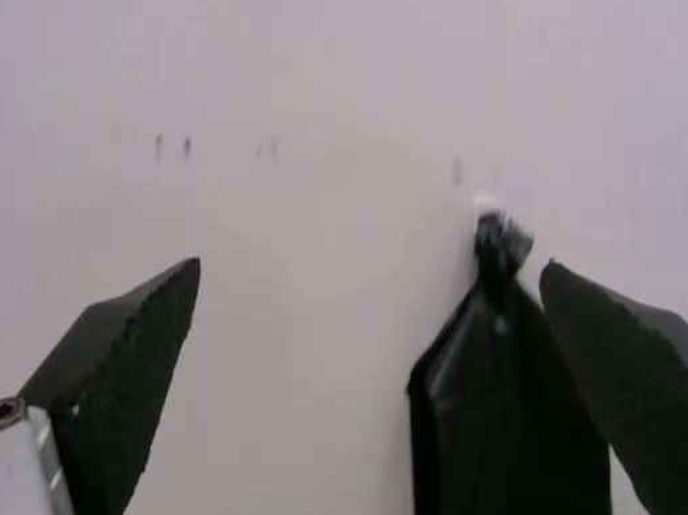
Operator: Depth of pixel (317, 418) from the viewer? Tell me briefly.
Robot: Roughly 0.522 m.
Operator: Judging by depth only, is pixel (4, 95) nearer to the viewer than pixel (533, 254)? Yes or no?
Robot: Yes
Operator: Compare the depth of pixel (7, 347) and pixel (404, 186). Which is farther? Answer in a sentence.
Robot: It would be pixel (404, 186).
